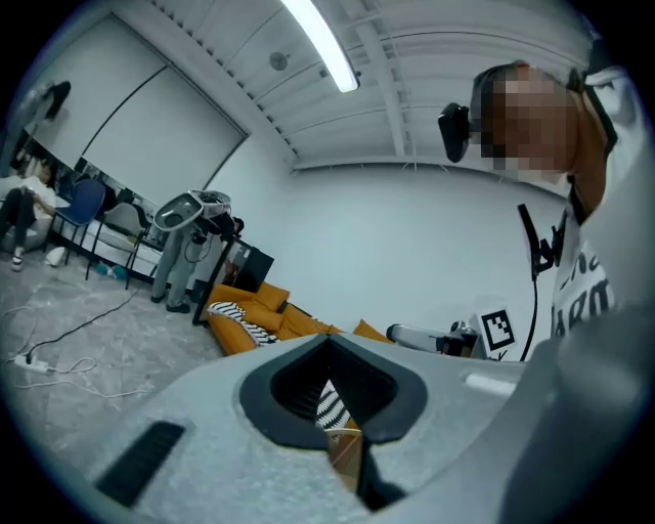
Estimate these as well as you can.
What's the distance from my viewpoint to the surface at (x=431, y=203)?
1.50 m.
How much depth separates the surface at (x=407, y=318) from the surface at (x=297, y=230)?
1.01 m.
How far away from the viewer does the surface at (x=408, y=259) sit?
1.41 m.
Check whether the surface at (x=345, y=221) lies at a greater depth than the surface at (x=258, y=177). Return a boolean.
False
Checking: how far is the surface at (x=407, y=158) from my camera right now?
1.61 m.
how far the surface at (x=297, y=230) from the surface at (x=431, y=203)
1.78 m.
